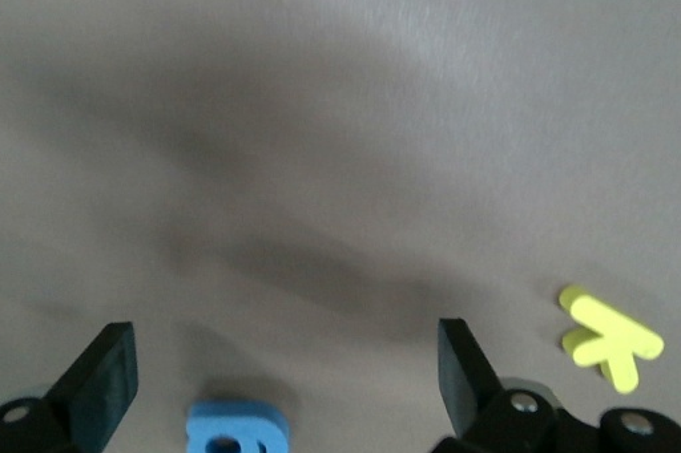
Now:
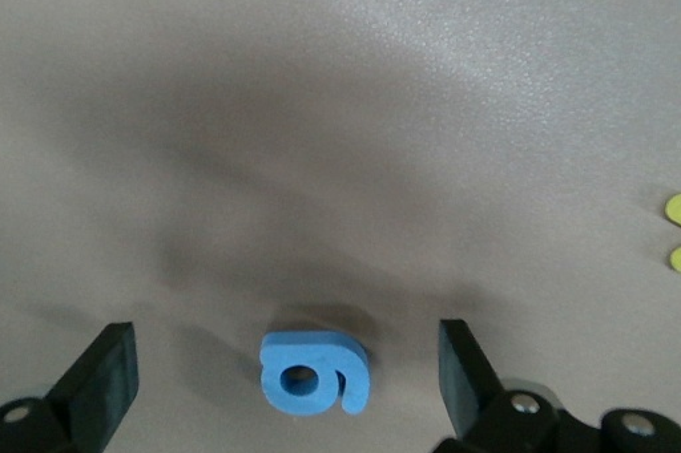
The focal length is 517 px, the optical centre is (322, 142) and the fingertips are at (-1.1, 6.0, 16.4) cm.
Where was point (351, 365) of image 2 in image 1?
[272, 435]
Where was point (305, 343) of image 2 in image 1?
[229, 415]
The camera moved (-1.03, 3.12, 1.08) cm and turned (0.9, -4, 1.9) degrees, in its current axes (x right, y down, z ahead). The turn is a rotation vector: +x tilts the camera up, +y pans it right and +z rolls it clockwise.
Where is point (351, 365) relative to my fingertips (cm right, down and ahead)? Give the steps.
In image 1: (272, 435)
Lens distortion: small
Without the rotation = (272, 435) rotated by (-0.9, 4, -1.9) degrees = (318, 446)
Shift in y = 446 - 365 = 81 px
Pixels from centre = 446 - 142 = 304 px
Depth = (focal length * move down - pixels from centre * move ahead) / shift = (517 * 3.12 - 304 * 1.08) / 81 = (1613.04 - 328.32) / 81 = 1284.72 / 81 = 15.9 cm
Right of the camera = (x - centre x) * depth / focal length = (351 - 322) * 15.9 / 517 = 0.9 cm
Down from the camera = (y - centre y) * depth / focal length = (365 - 142) * 15.9 / 517 = 6.9 cm
From the fingertips = (right, down, depth) - fingertips = (0.9, 6.9, 15.9) - (-1.1, 6.0, 16.4) = (2.0, 0.9, -0.5) cm
If I closed now, would that point be between the fingertips? yes
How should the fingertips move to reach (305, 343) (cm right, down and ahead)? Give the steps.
In image 1: (229, 415)
Lens distortion: small
Without the rotation = (229, 415) rotated by (-0.9, 4, -1.9) degrees = (274, 425)
Shift in y = 425 - 343 = 82 px
Pixels from centre = 425 - 142 = 283 px
Depth = (focal length * move down - pixels from centre * move ahead) / shift = (517 * 3.12 - 283 * 1.08) / 82 = (1613.04 - 305.64) / 82 = 1307.4 / 82 = 15.9 cm
Right of the camera = (x - centre x) * depth / focal length = (305 - 322) * 15.9 / 517 = -0.5 cm
Down from the camera = (y - centre y) * depth / focal length = (343 - 142) * 15.9 / 517 = 6.2 cm
From the fingertips = (right, down, depth) - fingertips = (-0.5, 6.2, 15.9) - (-1.1, 6.0, 16.4) = (0.6, 0.2, -0.5) cm
If I closed now, would that point be between the fingertips? yes
